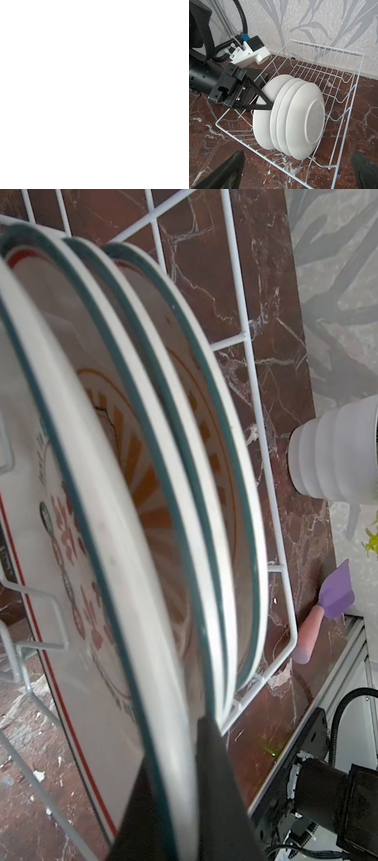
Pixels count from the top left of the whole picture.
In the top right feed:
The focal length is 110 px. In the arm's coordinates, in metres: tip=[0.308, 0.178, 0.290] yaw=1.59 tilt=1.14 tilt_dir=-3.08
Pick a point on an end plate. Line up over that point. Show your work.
End plate: at (261, 129)
Spot straight below the gripper: (304, 175)
Gap right in the picture ~ -0.090 m
Gap up in the picture ~ 0.075 m
Picture right, in the arm's axes = (cos(yaw), sin(yaw)) = (cos(1.59), sin(1.59)) = (-0.019, 1.000)
Picture up, in the arm's axes = (-sin(yaw), cos(yaw)) = (-1.000, -0.019)
Move = gap right * picture right + gap up * picture up = -0.090 * (-0.019, 1.000) + 0.075 * (-1.000, -0.019) = (-0.073, -0.091) m
New position = tip + move = (0.308, 0.178) + (-0.073, -0.091) = (0.235, 0.087) m
Distance to move = sqrt((-0.073)**2 + (-0.091)**2) = 0.117 m
Lined up before moving (within 0.02 m)? 0.117 >= 0.02, so no
